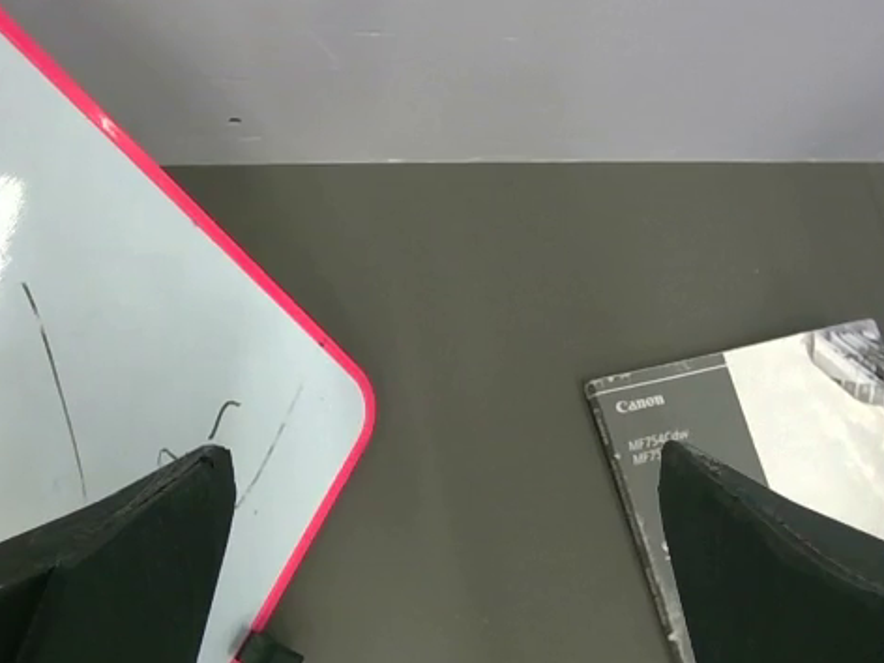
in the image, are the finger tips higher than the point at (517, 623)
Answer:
yes
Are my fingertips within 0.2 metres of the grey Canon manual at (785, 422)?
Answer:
no
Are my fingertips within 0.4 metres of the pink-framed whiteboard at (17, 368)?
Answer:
yes
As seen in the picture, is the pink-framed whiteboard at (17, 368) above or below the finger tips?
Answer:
above
